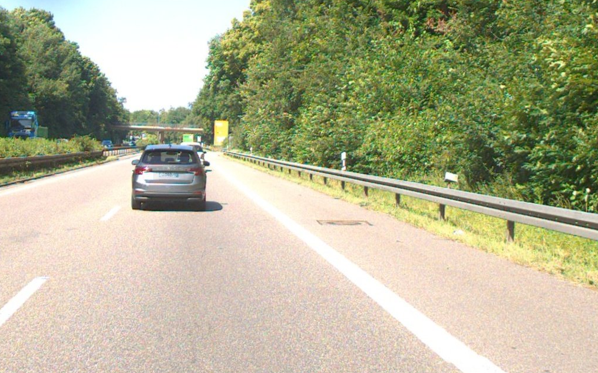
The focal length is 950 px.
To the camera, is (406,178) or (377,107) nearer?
(406,178)

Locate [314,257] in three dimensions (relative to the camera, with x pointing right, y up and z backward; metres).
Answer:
(0.21, -0.92, -13.13)

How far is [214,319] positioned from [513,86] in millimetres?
11236

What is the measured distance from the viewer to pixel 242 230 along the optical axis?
675 inches

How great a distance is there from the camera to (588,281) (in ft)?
37.2

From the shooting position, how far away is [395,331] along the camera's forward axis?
8.11 metres

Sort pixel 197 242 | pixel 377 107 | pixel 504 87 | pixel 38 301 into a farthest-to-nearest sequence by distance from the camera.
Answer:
pixel 377 107 → pixel 504 87 → pixel 197 242 → pixel 38 301

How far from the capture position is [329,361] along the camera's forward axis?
22.7ft

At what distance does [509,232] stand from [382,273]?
6.20 metres

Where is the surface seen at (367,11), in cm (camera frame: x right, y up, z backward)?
(349, 858, -4907)

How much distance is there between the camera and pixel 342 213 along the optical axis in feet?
71.0

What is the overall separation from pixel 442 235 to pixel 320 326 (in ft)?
29.6

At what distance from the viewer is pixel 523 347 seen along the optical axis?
7580 millimetres

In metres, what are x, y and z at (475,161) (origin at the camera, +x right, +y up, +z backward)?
(3.89, 0.54, -21.55)

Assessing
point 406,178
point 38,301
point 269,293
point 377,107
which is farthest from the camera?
point 377,107

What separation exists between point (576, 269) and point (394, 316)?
4056 millimetres

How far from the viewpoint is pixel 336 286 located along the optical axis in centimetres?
1045

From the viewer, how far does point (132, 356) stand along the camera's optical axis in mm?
6943

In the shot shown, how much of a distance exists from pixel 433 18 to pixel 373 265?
30481 mm

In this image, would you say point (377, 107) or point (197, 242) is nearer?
point (197, 242)

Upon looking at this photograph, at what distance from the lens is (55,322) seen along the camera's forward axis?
26.0 feet

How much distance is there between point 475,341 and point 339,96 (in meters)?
32.1

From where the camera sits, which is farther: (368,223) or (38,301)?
(368,223)
